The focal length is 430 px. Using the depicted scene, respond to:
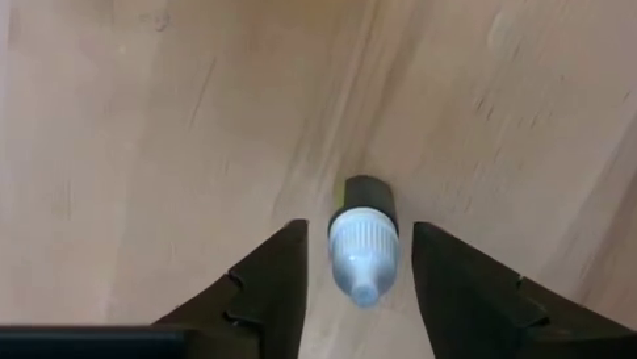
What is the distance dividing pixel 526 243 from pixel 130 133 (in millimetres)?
126

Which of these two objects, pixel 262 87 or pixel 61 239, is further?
pixel 61 239

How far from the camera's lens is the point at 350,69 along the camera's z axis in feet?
0.383

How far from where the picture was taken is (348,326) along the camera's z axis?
14.7cm

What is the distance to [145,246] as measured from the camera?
144mm

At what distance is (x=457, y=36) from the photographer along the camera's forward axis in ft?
0.364

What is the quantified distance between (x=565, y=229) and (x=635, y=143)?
3.1cm

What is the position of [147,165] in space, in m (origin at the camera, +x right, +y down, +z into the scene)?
(-0.053, -0.005, 0.133)

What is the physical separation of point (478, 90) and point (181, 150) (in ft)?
0.290

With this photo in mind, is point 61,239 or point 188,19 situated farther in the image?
point 61,239

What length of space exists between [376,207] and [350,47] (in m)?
0.044

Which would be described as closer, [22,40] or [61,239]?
[22,40]

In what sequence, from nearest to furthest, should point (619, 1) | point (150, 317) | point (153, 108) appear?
point (619, 1), point (153, 108), point (150, 317)

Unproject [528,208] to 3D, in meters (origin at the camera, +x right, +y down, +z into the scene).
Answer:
(0.063, 0.009, 0.125)

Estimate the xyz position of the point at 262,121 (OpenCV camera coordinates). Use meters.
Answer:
(-0.016, -0.017, 0.125)

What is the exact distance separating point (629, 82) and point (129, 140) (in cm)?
14.4

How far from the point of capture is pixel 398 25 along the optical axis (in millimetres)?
112

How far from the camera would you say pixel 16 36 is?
0.406ft

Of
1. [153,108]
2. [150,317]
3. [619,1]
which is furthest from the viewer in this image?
[150,317]

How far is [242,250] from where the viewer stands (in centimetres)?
14.0

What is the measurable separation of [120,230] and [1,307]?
0.203 ft

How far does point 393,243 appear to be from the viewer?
0.332 feet

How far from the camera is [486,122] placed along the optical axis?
0.118m
